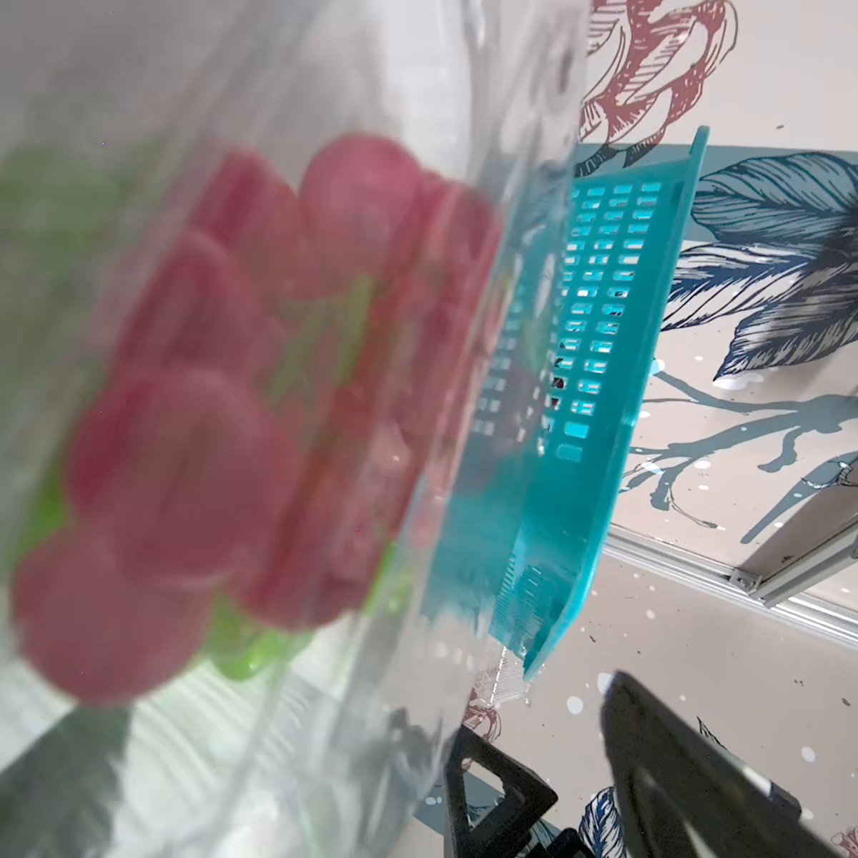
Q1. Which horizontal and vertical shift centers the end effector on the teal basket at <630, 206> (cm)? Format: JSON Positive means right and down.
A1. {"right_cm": 13.9, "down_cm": -6.7}

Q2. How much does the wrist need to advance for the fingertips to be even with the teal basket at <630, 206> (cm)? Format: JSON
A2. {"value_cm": 20.8}

